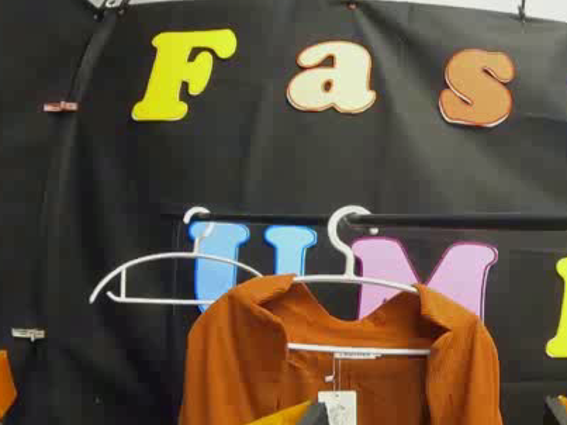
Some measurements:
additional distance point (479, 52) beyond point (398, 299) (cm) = 52
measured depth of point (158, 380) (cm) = 113
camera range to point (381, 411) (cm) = 53
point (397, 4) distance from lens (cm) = 116
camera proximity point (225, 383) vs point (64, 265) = point (225, 383)
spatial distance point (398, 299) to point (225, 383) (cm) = 26
